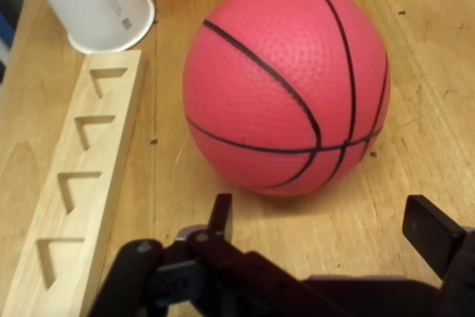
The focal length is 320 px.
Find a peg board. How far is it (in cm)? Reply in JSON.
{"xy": [55, 283], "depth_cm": 21.0}
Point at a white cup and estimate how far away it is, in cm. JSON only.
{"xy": [107, 24], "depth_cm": 29.1}
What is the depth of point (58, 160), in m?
0.249
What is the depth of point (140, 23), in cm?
31.2
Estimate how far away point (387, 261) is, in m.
0.205
